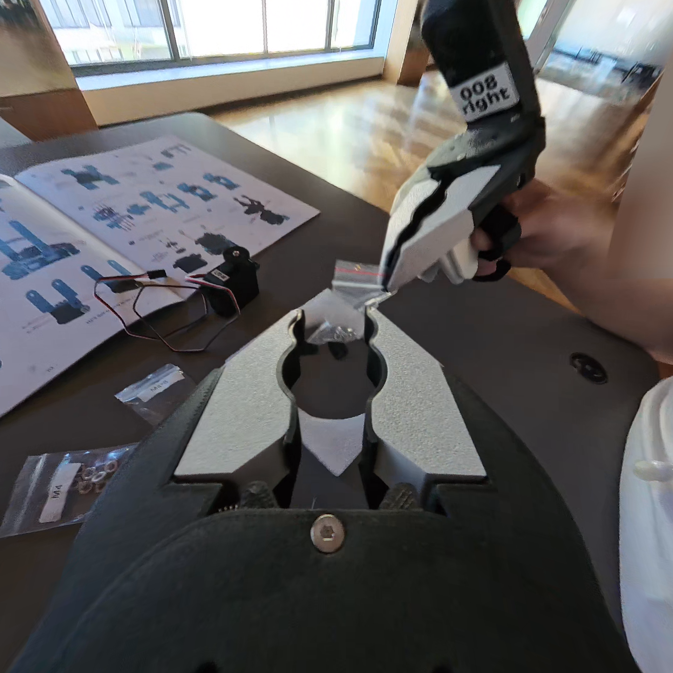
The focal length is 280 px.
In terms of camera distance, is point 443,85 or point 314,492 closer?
point 314,492

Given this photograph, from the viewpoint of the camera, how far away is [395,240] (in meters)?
0.180

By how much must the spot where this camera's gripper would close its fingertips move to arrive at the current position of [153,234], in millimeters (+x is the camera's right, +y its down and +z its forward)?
(-191, -93, 144)

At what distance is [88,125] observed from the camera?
2.128 meters

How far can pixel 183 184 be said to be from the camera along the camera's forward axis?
363 millimetres

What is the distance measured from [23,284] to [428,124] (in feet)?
15.740

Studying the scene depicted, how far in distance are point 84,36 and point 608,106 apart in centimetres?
751.2

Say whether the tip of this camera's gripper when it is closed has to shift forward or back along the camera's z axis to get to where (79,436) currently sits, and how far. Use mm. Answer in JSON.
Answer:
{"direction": "forward", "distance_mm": 28}

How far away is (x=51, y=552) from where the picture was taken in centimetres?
14.8

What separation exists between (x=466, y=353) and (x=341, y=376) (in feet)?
0.407

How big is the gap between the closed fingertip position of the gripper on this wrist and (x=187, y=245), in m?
0.225

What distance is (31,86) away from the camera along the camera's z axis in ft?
5.880

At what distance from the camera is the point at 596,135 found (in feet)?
14.510

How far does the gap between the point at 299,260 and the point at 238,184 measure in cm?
16.8

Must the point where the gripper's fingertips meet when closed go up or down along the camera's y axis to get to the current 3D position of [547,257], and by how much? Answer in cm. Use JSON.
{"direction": "up", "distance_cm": 5.4}

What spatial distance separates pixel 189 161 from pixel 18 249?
239mm

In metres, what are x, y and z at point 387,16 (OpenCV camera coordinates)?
(0.797, -4.967, 4.380)

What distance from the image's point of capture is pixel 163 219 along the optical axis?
0.315 meters

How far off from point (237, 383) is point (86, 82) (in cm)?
370.9

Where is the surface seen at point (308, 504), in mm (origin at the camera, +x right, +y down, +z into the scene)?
(-17, 105, 177)

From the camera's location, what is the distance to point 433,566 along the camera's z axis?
0.046 meters

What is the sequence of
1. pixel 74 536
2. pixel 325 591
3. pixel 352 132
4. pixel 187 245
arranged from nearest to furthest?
pixel 325 591, pixel 74 536, pixel 187 245, pixel 352 132

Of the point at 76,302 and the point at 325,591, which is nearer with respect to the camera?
the point at 325,591

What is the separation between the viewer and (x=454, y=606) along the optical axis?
42mm

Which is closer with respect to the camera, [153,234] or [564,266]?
[564,266]

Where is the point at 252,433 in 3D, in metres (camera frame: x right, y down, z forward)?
(-0.022, 0.025, 0.073)

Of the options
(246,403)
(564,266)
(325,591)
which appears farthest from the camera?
(564,266)
